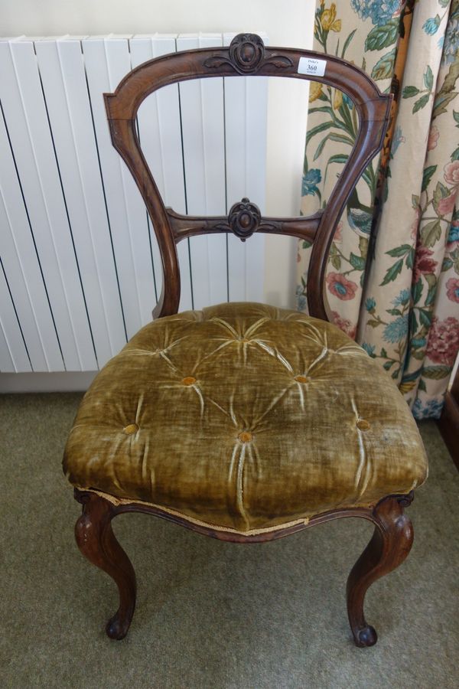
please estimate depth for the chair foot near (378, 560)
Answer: I'd say 121cm.
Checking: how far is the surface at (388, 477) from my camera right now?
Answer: 106cm from the camera.
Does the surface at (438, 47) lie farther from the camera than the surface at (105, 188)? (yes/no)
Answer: No.
